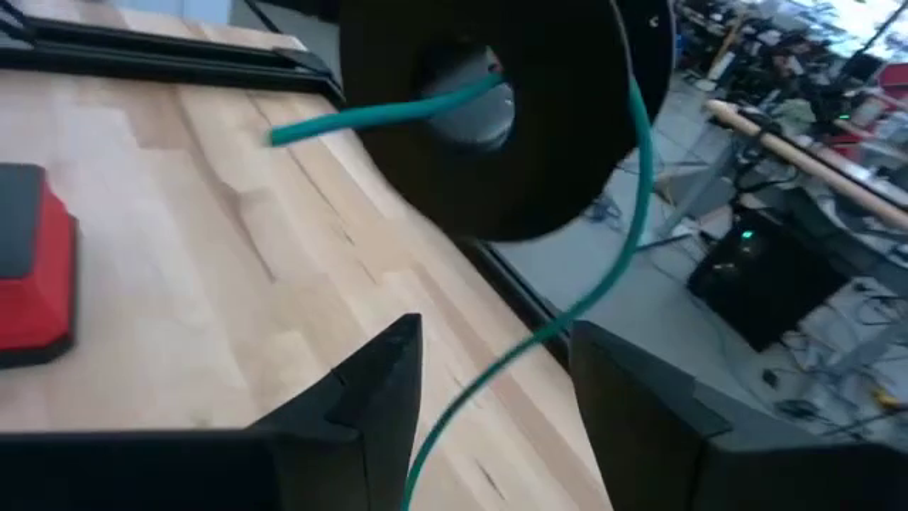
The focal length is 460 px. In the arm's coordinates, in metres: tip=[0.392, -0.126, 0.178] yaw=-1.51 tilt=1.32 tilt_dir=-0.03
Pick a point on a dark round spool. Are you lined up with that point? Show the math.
Dark round spool: pixel (502, 193)
Spot straight below the gripper: (501, 335)
Gap right in the picture ≈ -0.010 m
Gap up in the picture ≈ 0.013 m
Picture right, in the arm's axes = (cos(yaw), sin(yaw)) = (cos(-1.51), sin(-1.51)) = (0.061, -0.998)
Picture up, in the arm's axes = (-sin(yaw), cos(yaw)) = (0.998, 0.061)
Move = gap right * picture right + gap up * picture up = -0.010 * (0.061, -0.998) + 0.013 * (0.998, 0.061) = (0.012, 0.011) m
Goal = tip + move = (0.392, -0.126) + (0.012, 0.011) = (0.404, -0.115) m
Length of the move = sqrt(0.012^2 + 0.011^2) = 0.016 m
Lined up (within 0.02 m)? 0.016 < 0.02, so yes
